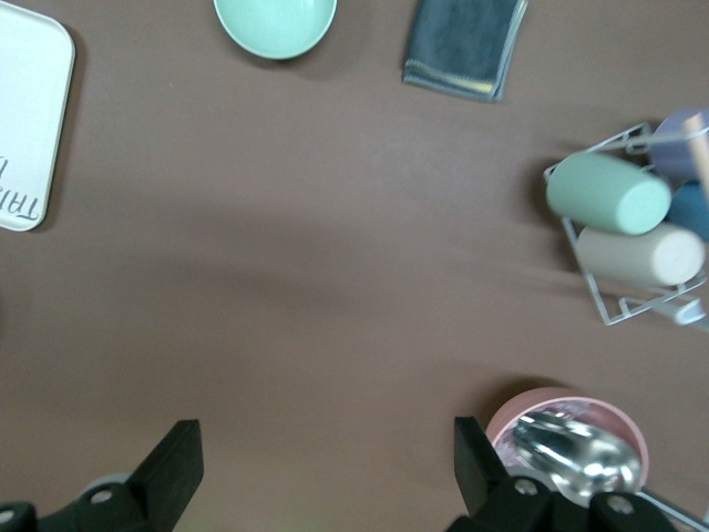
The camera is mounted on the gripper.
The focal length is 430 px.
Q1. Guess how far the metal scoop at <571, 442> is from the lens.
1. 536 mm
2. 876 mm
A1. 1. 536 mm

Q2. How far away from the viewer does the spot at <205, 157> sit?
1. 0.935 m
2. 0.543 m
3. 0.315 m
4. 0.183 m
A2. 2. 0.543 m

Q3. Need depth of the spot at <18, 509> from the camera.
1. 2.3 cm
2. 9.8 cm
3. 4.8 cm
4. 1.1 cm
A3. 2. 9.8 cm

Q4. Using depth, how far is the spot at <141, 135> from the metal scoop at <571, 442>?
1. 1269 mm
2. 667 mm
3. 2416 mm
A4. 2. 667 mm

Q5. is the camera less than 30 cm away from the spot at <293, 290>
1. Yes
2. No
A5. 2. No

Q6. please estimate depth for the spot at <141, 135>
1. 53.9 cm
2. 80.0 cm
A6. 1. 53.9 cm

